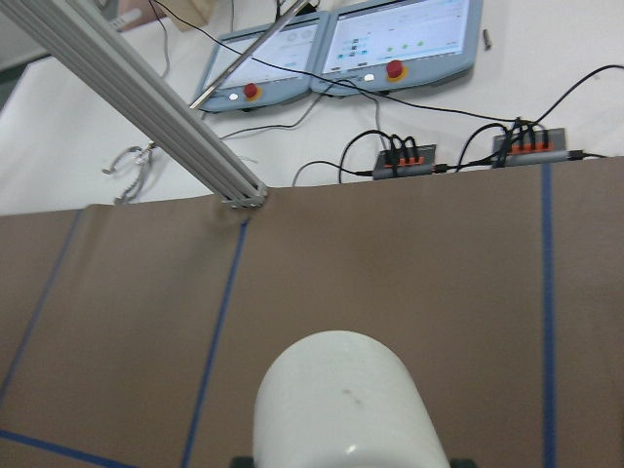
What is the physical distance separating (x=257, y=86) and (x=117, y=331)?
0.540 m

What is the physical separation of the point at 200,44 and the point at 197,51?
0.023 meters

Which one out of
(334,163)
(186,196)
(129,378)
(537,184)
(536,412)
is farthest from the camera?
(186,196)

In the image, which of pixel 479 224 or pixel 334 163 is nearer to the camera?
pixel 479 224

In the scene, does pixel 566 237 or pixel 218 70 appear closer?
pixel 566 237

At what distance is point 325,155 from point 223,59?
406 mm

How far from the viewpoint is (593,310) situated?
0.434 meters

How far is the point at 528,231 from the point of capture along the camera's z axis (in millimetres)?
492

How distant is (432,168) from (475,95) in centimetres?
16.4

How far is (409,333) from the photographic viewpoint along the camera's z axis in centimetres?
49.8

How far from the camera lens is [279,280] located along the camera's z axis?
60.2 cm

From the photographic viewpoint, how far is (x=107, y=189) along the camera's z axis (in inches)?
40.52

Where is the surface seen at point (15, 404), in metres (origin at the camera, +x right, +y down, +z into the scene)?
(-0.469, 0.270, 0.706)

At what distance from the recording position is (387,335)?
50.7 cm

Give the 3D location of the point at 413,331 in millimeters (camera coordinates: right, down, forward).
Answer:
(111, 110, 497)

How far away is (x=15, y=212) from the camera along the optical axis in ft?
3.799

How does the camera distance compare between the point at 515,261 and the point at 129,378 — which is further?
the point at 129,378

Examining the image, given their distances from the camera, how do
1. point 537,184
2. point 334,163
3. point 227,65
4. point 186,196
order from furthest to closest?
1. point 227,65
2. point 186,196
3. point 334,163
4. point 537,184

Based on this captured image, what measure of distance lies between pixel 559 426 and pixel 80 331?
669 millimetres

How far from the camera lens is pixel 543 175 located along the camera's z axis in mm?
512

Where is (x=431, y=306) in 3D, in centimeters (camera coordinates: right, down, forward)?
(13.1, 8.2, 50.1)

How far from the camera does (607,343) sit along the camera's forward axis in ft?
1.368
